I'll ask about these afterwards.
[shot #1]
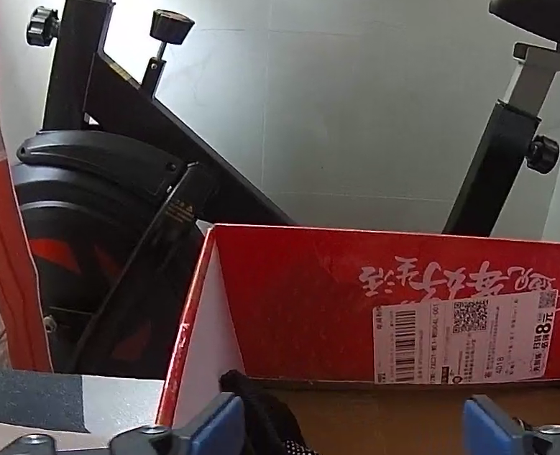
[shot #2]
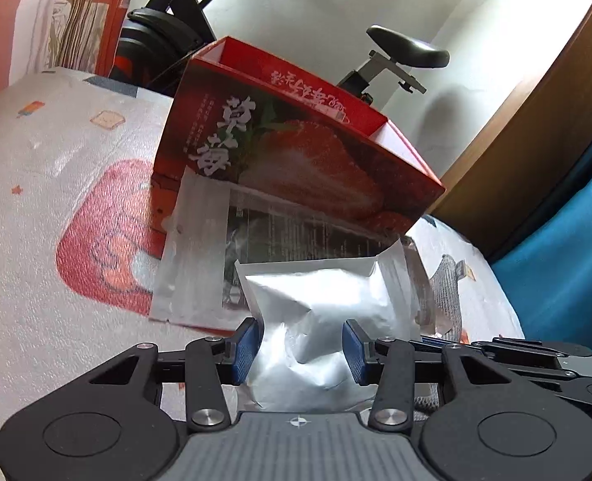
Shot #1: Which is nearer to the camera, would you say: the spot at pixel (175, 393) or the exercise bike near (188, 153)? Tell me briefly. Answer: The spot at pixel (175, 393), it seems.
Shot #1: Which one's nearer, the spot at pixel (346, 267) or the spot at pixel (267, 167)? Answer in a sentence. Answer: It's the spot at pixel (346, 267).
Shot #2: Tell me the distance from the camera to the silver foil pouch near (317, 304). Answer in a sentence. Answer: Its depth is about 16.8 cm.
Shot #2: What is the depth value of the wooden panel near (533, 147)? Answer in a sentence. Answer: The wooden panel near (533, 147) sits about 58.9 cm away.
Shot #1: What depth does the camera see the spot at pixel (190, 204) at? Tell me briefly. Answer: Depth: 70.1 cm.
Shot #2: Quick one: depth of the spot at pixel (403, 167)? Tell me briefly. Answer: Somewhere near 31.1 cm.
